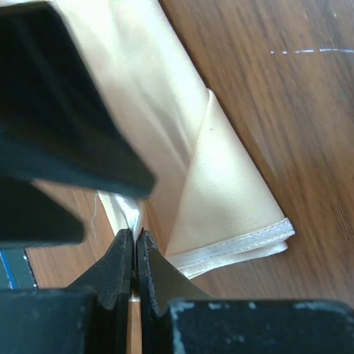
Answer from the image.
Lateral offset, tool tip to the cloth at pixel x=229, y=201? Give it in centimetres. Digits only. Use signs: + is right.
+4.7
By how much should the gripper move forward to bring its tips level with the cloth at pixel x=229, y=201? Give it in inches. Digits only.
0.8
